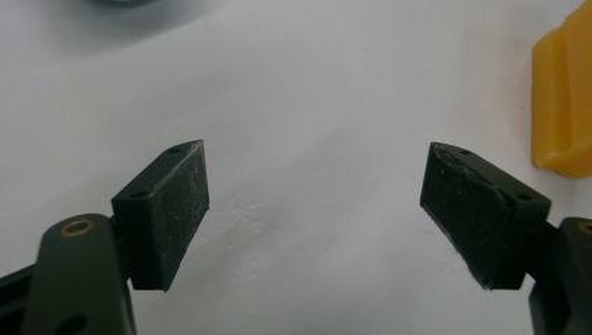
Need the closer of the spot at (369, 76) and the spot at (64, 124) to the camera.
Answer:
spot at (64, 124)
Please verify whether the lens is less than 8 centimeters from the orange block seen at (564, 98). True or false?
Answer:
false
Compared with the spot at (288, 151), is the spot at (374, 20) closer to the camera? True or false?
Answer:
false
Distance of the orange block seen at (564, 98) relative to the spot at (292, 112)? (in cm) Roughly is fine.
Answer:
16
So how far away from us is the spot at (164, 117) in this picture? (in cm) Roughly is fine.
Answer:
16
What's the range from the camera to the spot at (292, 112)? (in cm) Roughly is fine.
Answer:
18
